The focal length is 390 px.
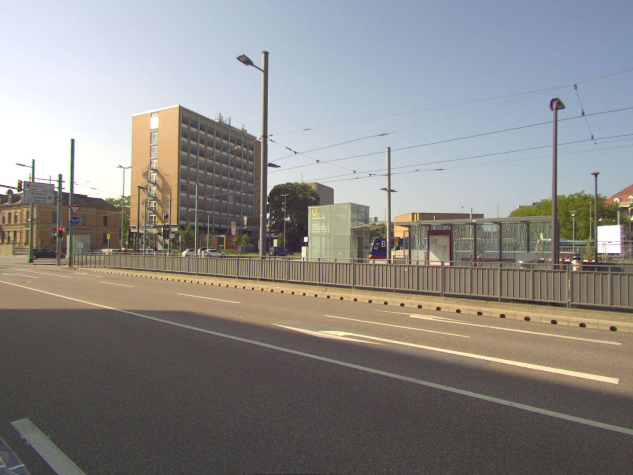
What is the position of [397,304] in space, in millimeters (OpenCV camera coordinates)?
(2199, 1770, 10909)

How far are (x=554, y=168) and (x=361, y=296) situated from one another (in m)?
5.94

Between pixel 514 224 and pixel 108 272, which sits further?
pixel 108 272

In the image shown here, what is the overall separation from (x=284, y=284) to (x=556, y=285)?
8.33m

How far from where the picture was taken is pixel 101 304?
9.71 metres

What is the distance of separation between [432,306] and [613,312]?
3.67 m

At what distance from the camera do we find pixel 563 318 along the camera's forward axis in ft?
27.9

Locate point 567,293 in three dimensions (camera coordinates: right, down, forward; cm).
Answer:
(558, 120, 908)

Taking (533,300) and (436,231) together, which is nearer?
(533,300)

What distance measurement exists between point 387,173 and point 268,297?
45.5ft

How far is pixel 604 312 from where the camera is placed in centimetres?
851

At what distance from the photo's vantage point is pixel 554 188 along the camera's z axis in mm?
9402

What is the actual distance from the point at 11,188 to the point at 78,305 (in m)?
24.9

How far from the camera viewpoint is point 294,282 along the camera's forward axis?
14013mm

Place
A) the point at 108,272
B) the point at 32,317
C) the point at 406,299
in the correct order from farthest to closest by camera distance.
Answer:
the point at 108,272
the point at 406,299
the point at 32,317

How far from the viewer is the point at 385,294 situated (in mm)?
11699

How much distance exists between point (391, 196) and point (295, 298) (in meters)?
13.2

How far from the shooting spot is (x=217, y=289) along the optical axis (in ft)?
47.4

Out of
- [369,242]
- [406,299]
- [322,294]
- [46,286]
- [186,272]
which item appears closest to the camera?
[406,299]

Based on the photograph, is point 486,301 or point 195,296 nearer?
point 486,301

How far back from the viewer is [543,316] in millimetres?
8808

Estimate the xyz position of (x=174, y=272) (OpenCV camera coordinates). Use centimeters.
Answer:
(-692, 163, 1890)

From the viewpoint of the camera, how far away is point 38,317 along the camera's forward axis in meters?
7.75
